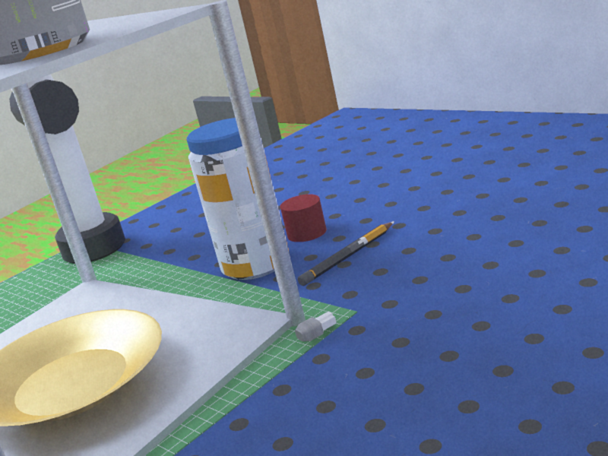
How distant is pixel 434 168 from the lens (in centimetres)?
96.7

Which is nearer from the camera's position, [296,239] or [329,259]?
[329,259]

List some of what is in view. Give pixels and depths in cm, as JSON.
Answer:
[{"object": "pencil", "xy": [343, 254], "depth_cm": 78.0}, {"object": "plug", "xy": [315, 327], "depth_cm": 65.2}]

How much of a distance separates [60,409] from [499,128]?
682 mm

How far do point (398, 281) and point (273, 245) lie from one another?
0.134 m

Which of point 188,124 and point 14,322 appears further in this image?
point 188,124

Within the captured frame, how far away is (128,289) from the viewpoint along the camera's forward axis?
81.2 cm

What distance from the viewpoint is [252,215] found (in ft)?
2.489

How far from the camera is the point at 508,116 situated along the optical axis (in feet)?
3.570

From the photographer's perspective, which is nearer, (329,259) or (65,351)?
(65,351)

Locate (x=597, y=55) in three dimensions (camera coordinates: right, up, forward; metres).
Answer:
(0.367, 0.216, 0.988)

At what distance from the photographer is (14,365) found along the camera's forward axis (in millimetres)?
687

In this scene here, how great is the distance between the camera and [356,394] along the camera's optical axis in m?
0.576

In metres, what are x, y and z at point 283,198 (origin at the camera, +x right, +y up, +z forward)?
(-0.026, 0.036, 0.984)

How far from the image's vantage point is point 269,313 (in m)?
0.700

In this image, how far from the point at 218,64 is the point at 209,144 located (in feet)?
13.911

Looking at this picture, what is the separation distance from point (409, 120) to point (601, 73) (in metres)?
0.284

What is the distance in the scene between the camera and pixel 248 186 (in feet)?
2.457
